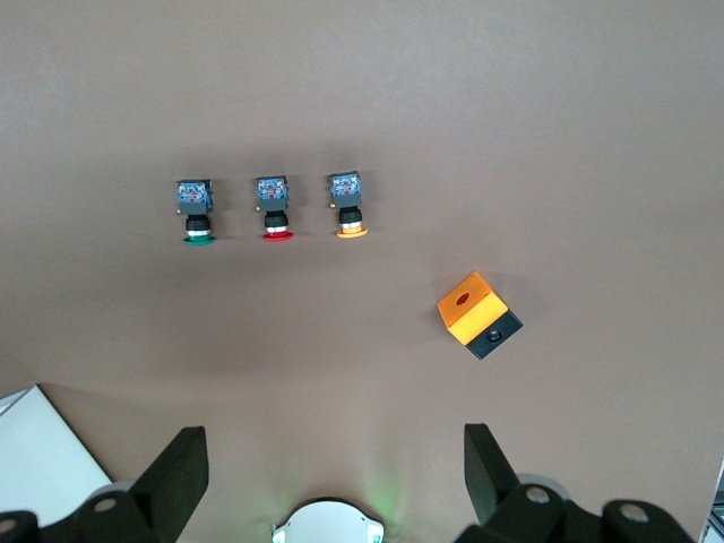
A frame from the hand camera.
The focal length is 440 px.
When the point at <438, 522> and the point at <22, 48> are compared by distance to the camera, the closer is the point at <22, 48>.
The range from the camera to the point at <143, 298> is 590mm.
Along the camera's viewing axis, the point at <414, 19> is 483mm out.
